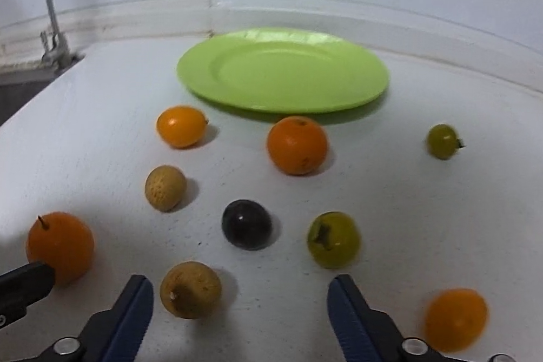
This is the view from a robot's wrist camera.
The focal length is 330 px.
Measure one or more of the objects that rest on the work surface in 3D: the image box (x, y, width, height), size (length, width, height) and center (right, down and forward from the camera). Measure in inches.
1. green cherry tomato: [307, 212, 54, 57], [1.0, 0.9, 1.0], [1.2, 1.3, 6.7] in

